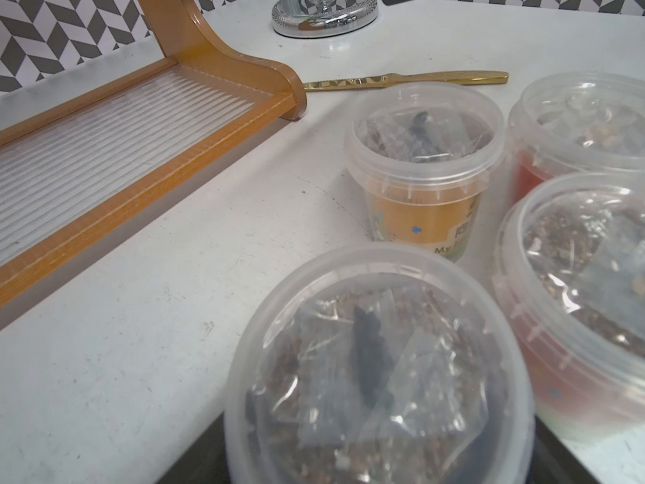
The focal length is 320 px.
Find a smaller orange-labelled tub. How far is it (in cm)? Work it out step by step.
Position in the image: (422, 166)
Endpoints: (344, 142), (488, 182)
Apparent span = √((488 - 344)² + (182 - 142)²) = 149 px
True span ≈ 6.1 cm
Distance = focal length × true span / apparent span = 320 × 6.1 / 149 = 13.1 cm
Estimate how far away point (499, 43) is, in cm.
35.0
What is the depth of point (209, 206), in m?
0.211
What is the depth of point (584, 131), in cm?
13.6
